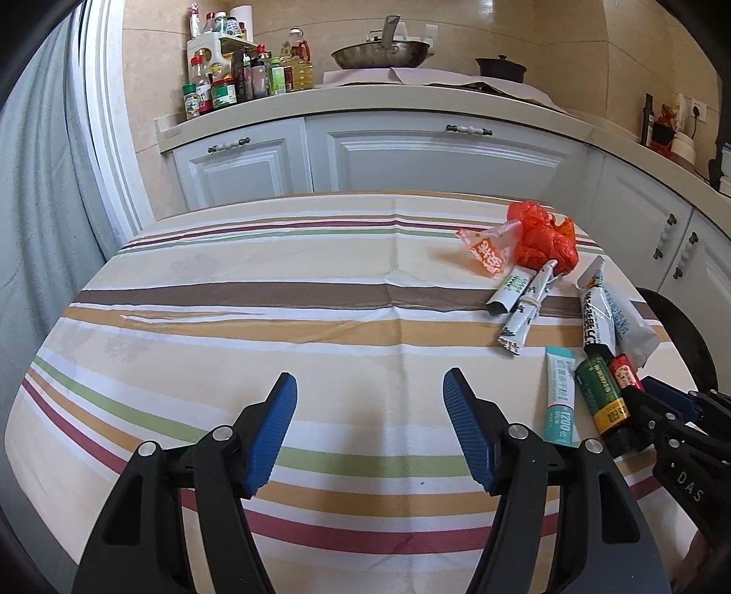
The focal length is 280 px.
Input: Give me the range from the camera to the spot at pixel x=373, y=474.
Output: about 4.8 in
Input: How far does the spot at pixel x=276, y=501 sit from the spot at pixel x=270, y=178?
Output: about 27.6 in
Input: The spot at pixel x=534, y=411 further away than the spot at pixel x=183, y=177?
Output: nope
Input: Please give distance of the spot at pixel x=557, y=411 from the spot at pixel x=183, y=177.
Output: about 34.8 in
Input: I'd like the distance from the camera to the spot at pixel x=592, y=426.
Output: about 4.9 in
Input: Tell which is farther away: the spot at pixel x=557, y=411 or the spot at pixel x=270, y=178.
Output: the spot at pixel x=270, y=178
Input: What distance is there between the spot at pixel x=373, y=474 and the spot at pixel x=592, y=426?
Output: about 5.5 in
